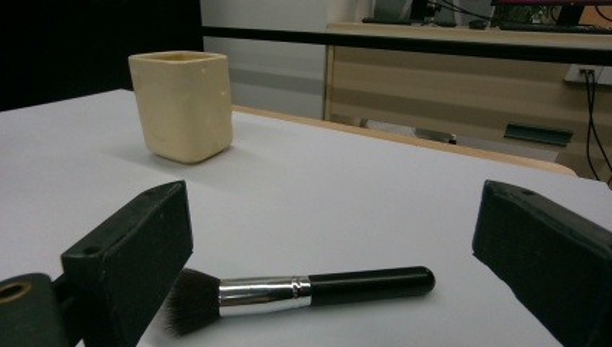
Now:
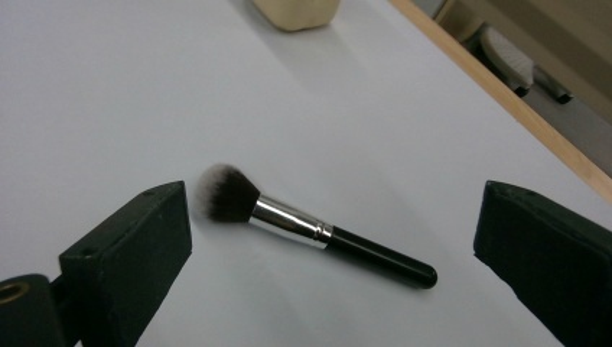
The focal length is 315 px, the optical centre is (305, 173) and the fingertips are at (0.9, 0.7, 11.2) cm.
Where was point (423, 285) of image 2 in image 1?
[425, 287]
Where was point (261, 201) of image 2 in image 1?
[225, 285]
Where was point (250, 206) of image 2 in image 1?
[214, 295]
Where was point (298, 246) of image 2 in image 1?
[283, 315]
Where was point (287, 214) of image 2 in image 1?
[257, 285]
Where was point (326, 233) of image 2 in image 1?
[305, 284]
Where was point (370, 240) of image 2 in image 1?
[352, 271]
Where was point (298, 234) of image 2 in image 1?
[277, 301]
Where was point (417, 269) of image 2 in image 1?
[411, 274]
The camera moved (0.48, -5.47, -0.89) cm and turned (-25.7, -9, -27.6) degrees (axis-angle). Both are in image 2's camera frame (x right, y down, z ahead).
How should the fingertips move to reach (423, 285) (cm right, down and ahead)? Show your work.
In image 1: (425, 287)
Lens distortion: small
Without the rotation = (425, 287) rotated by (25.7, 9, 27.6) degrees = (437, 200)
Shift in y = 200 - 285 = -85 px
Pixels from centre = 200 - 173 = 27 px
Depth = (focal length * move down - pixels from centre * move ahead) / shift = (315 * (-5.47) - 27 * (-0.89)) / (-85) = (-1723.05 - (-24.03)) / (-85) = -1699.02 / (-85) = 20.0 cm
Right of the camera = (x - centre x) * depth / focal length = (423 - 305) * 20.0 / 315 = 7.5 cm
Down from the camera = (y - centre y) * depth / focal length = (285 - 173) * 20.0 / 315 = 7.1 cm
Offset = (right, down, depth) - fingertips = (7.5, 7.1, 20.0) - (0.9, 0.7, 11.2) = (6.6, 6.4, 8.8) cm
If I closed now, would that point be between the fingertips? no
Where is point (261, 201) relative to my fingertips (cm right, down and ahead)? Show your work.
In image 1: (225, 285)
Lens distortion: small
Without the rotation = (225, 285) rotated by (25.7, 9, 27.6) degrees = (270, 108)
Shift in y = 108 - 201 = -93 px
Pixels from centre = 108 - 173 = -65 px
Depth = (focal length * move down - pixels from centre * move ahead) / shift = (315 * (-5.47) - (-65) * (-0.89)) / (-93) = (-1723.05 - 57.85) / (-93) = -1780.9 / (-93) = 19.1 cm
Right of the camera = (x - centre x) * depth / focal length = (261 - 305) * 19.1 / 315 = -2.7 cm
Down from the camera = (y - centre y) * depth / focal length = (201 - 173) * 19.1 / 315 = 1.7 cm
Offset = (right, down, depth) - fingertips = (-2.7, 1.7, 19.1) - (0.9, 0.7, 11.2) = (-3.6, 1.0, 7.9) cm
If I closed now, would that point be between the fingertips? no
